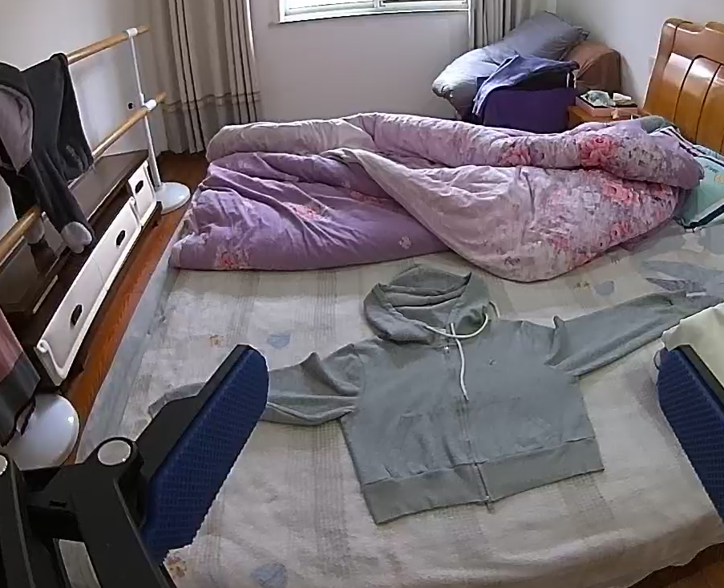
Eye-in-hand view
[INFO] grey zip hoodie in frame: Yes
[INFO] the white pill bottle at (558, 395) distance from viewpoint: No white pill bottle in this image
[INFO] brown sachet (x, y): No brown sachet visible
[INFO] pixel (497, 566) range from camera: 67.4 centimeters
